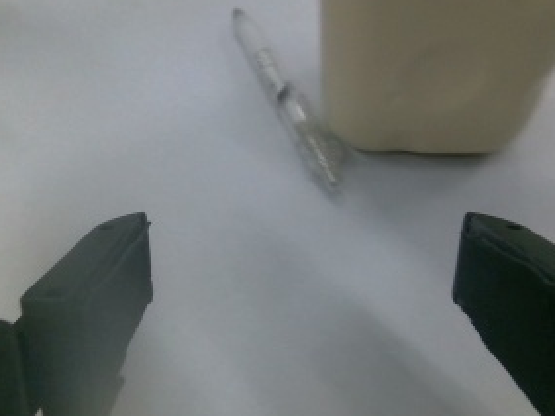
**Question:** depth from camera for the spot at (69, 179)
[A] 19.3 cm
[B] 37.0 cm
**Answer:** [A] 19.3 cm

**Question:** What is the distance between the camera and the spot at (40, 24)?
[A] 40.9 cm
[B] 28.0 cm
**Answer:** [B] 28.0 cm

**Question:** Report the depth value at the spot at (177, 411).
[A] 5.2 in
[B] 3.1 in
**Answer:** [A] 5.2 in

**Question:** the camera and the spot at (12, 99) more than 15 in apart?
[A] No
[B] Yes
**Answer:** [A] No

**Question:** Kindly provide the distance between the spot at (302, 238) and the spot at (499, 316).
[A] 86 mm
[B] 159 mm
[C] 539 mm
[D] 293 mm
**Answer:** [A] 86 mm

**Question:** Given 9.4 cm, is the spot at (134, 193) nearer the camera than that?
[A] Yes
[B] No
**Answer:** [B] No

